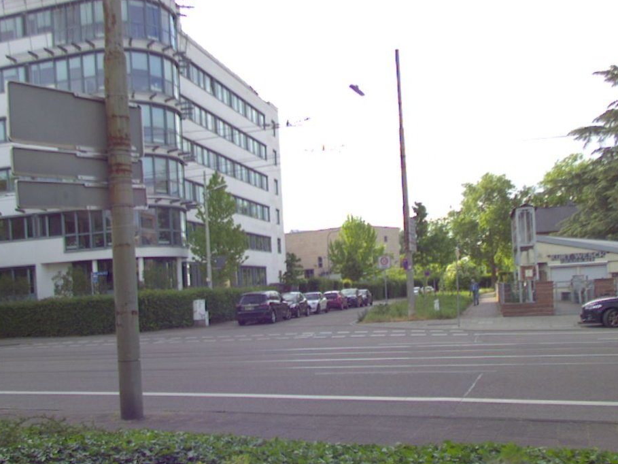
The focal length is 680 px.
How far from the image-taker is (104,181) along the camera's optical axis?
30.5 feet

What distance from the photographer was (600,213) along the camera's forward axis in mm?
78892

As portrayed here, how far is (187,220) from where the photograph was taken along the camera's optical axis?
51.1m

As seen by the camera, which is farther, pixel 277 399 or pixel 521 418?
pixel 277 399

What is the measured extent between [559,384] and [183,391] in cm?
655

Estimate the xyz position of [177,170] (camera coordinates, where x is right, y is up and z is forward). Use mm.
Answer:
(-8478, 3768, 43467)

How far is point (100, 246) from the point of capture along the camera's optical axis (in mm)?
43376

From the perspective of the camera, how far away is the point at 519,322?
27.7 metres

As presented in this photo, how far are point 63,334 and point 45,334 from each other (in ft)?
3.31

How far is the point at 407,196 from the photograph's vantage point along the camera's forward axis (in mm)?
31155

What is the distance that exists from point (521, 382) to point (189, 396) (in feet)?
18.8

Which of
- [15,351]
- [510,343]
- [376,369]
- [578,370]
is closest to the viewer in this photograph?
[578,370]

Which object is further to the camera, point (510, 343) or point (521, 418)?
point (510, 343)

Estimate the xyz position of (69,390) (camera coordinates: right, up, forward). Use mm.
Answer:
(-4934, -3149, 13468)

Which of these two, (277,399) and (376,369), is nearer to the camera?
(277,399)

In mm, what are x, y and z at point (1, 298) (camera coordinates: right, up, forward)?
(-18286, -3795, 39006)

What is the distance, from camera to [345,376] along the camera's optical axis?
13.4 metres

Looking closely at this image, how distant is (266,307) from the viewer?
33.5 metres

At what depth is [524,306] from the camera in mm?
28828

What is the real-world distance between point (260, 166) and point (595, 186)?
40.4 m

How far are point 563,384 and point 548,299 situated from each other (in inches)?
727

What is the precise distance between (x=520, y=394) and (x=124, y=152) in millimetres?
6827

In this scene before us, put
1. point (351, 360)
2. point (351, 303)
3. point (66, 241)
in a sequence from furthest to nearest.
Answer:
point (351, 303), point (66, 241), point (351, 360)
